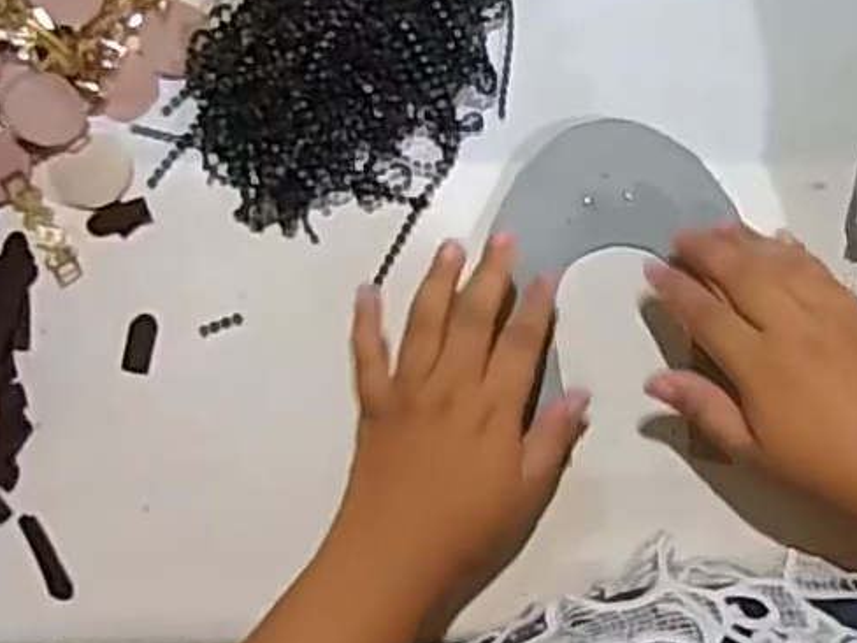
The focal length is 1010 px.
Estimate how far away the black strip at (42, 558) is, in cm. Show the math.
Edge pixels: (26, 514), (67, 602)
Actual size ≈ 4.4 cm
Size in pixels = √((67 − 26)² + (602 − 514)²) = 97 px
Distance from the camera = focal length × actual size ÷ size in pixels = 1010 × 4.4 ÷ 97 = 45.8 cm
